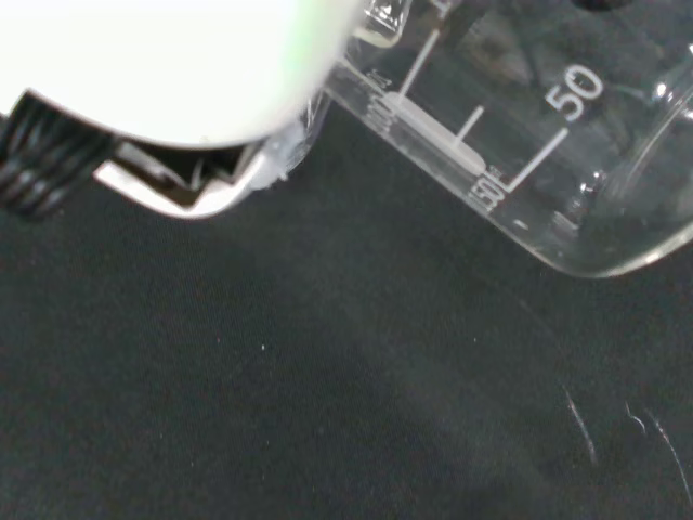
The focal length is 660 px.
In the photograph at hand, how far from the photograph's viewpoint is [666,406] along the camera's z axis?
236mm

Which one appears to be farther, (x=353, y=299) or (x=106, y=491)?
(x=353, y=299)

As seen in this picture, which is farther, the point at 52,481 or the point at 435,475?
the point at 435,475

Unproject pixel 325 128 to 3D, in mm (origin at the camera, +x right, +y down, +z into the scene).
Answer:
(-9, -47, 234)

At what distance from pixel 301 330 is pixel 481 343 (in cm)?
6.2

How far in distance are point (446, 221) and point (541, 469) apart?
0.090 metres

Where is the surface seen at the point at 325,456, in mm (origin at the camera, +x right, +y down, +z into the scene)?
(-8, 62, 210)

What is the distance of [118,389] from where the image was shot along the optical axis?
0.202 metres

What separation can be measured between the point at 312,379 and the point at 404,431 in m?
0.035

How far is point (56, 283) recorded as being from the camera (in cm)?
20.5

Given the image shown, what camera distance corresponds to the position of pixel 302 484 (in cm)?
20.7

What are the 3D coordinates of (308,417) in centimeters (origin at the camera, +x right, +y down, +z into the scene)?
(-1.3, 5.0, 21.1)

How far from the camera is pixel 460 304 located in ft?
0.754

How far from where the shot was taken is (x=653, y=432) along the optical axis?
0.765 feet

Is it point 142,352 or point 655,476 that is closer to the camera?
point 142,352

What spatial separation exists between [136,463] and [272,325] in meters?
0.057

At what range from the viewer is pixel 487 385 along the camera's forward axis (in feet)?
0.740

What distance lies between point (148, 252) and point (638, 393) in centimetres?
17.5

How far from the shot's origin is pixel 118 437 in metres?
0.199

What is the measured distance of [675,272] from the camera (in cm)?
24.9

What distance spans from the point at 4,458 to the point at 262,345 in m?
0.080
